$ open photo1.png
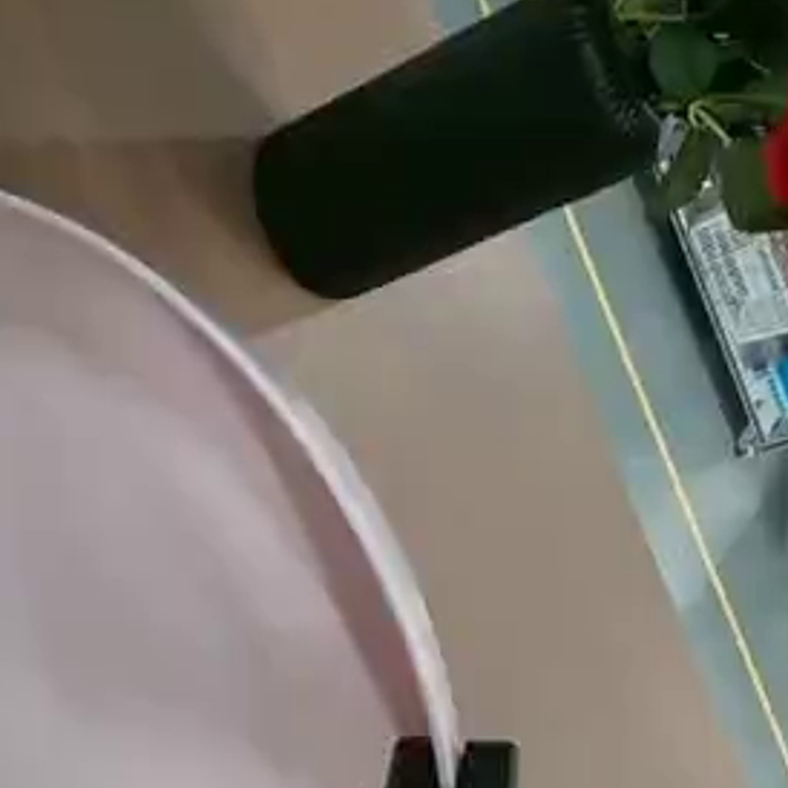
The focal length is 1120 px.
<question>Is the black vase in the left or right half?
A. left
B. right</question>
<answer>B.</answer>
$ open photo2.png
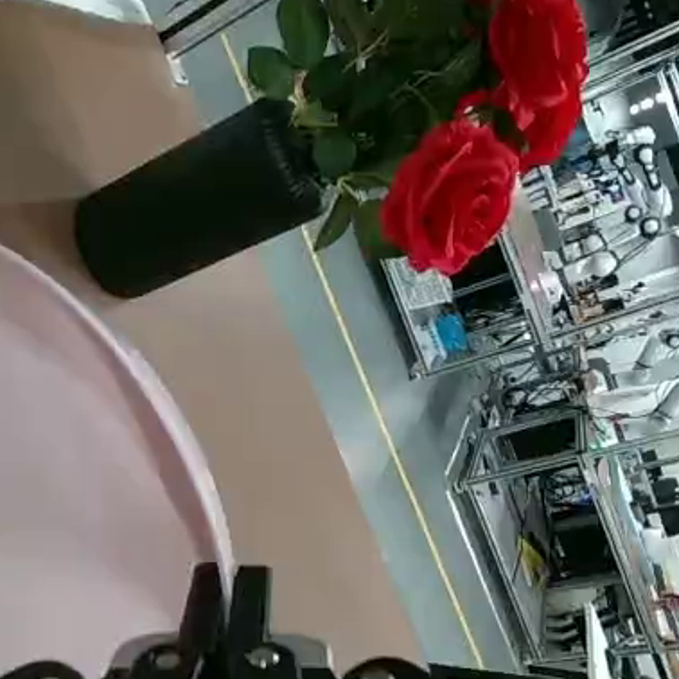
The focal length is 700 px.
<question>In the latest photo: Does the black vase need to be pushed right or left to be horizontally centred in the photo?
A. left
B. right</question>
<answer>B.</answer>
